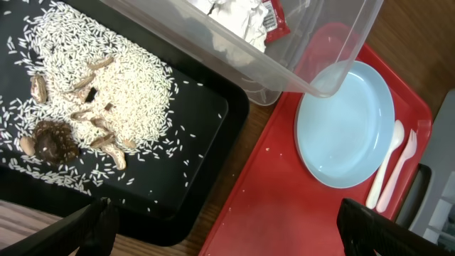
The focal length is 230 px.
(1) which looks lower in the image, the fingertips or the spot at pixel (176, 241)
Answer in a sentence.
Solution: The spot at pixel (176, 241) is lower in the image.
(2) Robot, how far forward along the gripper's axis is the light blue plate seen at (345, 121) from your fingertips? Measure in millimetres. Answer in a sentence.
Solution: The axial distance from the jaws to the light blue plate seen at (345, 121) is 251 mm.
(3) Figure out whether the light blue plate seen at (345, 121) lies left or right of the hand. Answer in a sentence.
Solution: The light blue plate seen at (345, 121) is positioned to the gripper's right.
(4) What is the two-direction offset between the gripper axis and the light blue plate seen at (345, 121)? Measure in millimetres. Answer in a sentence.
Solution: The alignment correction needed for the light blue plate seen at (345, 121) in the gripper's frame is 179 mm to the right and 73 mm down.
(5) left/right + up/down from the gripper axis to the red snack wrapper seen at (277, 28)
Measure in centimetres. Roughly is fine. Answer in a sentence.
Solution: Aligning the claw with the red snack wrapper seen at (277, 28) in the end effector's frame takes 6 cm to the right and 6 cm up.
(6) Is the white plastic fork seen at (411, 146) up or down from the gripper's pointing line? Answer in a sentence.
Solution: In the end effector's frame, pointing straight at the white plastic fork seen at (411, 146) requires the gripper to move down.
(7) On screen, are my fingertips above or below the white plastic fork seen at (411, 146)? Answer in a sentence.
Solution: In the picture, the fingertips are below the white plastic fork seen at (411, 146).
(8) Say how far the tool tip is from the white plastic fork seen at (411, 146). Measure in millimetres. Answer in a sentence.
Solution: The gap between the jaw tips and the white plastic fork seen at (411, 146) is about 443 mm.
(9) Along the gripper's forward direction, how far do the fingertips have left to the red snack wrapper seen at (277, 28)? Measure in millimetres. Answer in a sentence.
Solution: In the pointing direction, the distance still to close between the jaws and the red snack wrapper seen at (277, 28) is 243 mm.
